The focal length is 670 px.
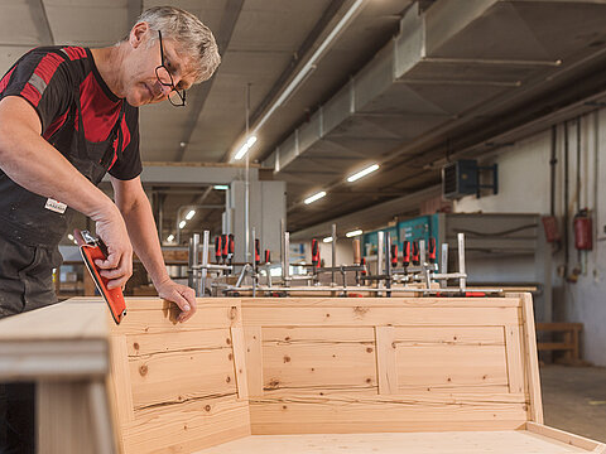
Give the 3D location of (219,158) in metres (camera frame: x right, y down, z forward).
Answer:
(-1.55, -1.27, 12.18)

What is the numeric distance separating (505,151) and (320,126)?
3.37 meters

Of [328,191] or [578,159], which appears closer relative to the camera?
[578,159]

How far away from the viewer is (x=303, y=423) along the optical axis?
225 cm

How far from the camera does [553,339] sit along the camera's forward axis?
9426 millimetres

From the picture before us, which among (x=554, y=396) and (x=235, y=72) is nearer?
(x=554, y=396)

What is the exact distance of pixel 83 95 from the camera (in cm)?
146

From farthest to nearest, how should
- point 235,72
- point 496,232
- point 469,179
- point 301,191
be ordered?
point 301,191 > point 469,179 > point 496,232 > point 235,72

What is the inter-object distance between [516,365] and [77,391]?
2154mm

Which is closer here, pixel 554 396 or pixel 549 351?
pixel 554 396

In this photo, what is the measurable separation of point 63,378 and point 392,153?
34.2ft

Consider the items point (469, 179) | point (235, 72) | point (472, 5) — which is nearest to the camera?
point (472, 5)

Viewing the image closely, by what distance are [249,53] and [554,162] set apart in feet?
15.1

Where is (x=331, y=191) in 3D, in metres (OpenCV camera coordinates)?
(0.62, -0.80, 14.80)

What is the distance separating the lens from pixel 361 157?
934cm

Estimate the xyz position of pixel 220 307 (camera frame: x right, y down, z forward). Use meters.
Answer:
(-0.27, 0.26, 2.17)

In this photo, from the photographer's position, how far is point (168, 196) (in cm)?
1572

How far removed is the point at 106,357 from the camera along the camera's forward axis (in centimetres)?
53

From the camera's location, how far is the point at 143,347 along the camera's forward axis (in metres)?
1.87

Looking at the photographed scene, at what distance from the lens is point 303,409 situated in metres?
2.26

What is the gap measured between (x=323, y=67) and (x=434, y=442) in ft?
20.2

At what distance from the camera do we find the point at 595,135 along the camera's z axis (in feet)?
28.0

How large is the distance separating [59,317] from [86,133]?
856mm
